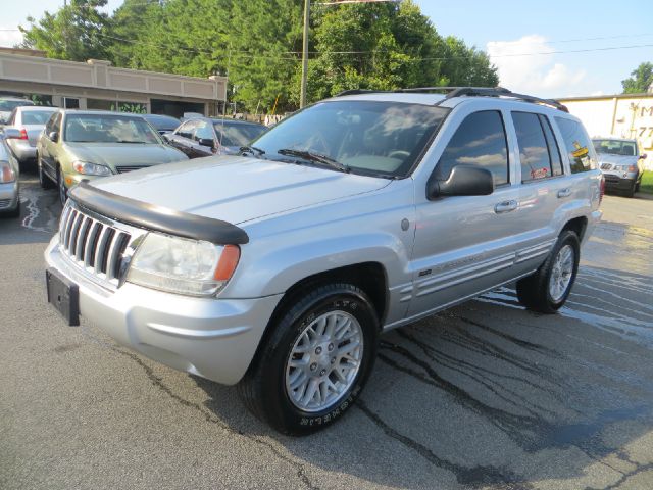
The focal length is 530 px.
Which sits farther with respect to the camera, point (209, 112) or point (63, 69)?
point (209, 112)

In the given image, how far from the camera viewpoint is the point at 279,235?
8.31 ft

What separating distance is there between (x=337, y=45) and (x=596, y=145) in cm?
2009

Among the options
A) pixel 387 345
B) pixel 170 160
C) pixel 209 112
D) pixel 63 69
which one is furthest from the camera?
pixel 209 112

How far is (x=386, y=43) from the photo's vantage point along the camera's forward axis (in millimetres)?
34219

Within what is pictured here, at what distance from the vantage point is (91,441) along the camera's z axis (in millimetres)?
2686

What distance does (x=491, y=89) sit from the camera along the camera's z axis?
4.34 m

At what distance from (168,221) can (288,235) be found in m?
0.56

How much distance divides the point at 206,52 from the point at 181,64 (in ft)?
13.9

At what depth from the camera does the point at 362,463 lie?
8.79 feet

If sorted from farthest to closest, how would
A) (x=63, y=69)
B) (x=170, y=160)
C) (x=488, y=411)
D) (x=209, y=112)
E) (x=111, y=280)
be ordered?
(x=209, y=112) → (x=63, y=69) → (x=170, y=160) → (x=488, y=411) → (x=111, y=280)

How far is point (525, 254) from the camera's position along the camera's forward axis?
4.42 meters

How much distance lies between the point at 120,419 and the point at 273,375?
96cm

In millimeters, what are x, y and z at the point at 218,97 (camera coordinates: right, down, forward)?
(-8827, -12090, 43406)

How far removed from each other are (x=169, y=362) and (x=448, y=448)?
1.54 metres

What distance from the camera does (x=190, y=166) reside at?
11.7ft

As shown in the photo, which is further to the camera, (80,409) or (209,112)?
(209,112)

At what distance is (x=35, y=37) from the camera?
5316 centimetres

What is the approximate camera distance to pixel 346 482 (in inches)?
100.0

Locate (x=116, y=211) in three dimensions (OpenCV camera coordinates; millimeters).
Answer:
(-1069, -169, 2699)

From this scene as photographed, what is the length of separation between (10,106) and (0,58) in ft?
52.5

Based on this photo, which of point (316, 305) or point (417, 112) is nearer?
point (316, 305)

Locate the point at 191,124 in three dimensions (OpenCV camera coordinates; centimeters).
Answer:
(-308, -275, 1205)
